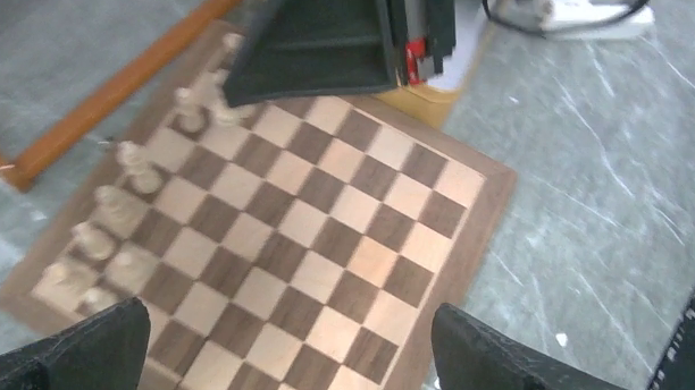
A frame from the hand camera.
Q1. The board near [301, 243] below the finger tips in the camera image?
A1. No.

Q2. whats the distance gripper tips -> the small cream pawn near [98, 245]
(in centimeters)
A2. It measures 22.9 centimeters.

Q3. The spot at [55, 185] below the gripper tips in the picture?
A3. No.

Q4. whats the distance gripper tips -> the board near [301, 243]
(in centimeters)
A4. It measures 21.5 centimeters.

